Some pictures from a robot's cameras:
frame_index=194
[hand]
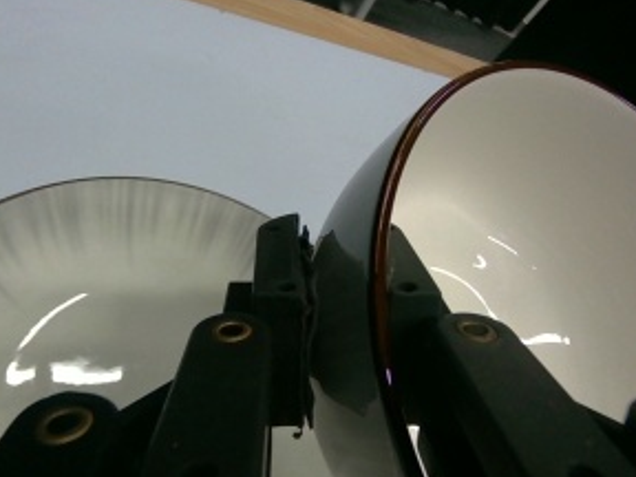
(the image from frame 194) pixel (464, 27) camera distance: 247.1 cm
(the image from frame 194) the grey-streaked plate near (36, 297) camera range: 16.6 cm
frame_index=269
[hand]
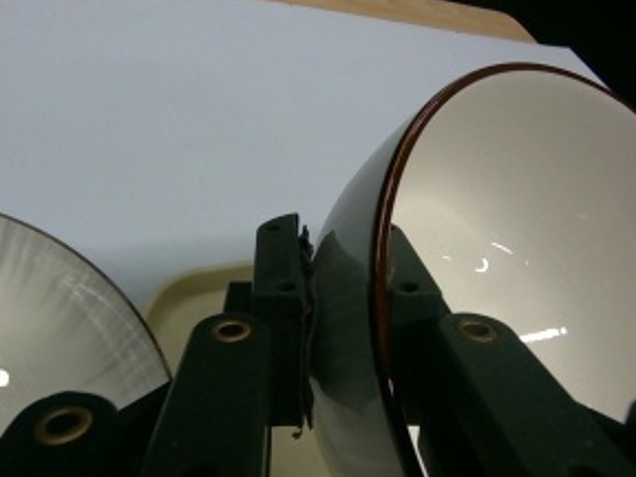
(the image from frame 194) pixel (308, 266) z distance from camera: 9.7 cm
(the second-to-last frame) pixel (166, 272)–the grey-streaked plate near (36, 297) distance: 5.0 cm
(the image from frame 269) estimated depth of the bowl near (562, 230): 17.4 cm
